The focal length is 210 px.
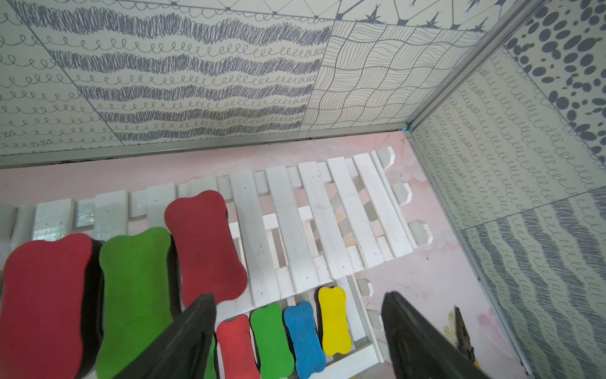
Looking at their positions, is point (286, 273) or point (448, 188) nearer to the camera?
point (286, 273)

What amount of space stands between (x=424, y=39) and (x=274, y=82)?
322 mm

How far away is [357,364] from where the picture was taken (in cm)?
26.6

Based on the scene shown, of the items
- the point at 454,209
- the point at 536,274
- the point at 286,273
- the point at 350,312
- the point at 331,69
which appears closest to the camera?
the point at 286,273

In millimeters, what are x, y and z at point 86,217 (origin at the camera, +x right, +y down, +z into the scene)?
(-149, 22, 149)

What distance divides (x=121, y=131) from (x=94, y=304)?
43.7 centimetres

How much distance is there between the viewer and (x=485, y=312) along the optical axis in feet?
1.582

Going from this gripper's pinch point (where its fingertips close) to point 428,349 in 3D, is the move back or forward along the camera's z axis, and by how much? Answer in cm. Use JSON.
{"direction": "back", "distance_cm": 3.0}

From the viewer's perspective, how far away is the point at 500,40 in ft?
1.539

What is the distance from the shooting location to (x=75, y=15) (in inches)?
10.42

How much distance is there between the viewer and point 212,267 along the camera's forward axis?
13.3 cm

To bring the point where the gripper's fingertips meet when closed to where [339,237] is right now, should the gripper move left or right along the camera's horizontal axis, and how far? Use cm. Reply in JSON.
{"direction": "right", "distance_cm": 3.4}

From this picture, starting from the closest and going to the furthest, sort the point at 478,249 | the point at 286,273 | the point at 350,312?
the point at 286,273, the point at 350,312, the point at 478,249

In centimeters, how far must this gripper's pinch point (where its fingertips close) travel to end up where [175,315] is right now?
7.8

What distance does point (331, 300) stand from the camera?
0.921ft

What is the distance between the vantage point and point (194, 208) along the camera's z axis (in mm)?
147

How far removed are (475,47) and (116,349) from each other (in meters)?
0.746

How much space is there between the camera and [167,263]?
0.421 ft

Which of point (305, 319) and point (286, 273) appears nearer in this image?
point (286, 273)

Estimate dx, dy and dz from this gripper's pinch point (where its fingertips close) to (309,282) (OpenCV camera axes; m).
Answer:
(0.008, 0.019, 0.066)

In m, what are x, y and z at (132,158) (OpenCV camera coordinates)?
(-0.351, -0.051, 0.448)

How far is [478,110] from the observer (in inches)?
21.06

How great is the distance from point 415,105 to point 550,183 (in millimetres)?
350

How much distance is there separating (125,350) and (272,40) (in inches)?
15.57

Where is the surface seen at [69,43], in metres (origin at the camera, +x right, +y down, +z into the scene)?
(-0.311, -0.180, 0.287)

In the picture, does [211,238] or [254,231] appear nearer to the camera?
[211,238]

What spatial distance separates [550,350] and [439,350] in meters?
0.714
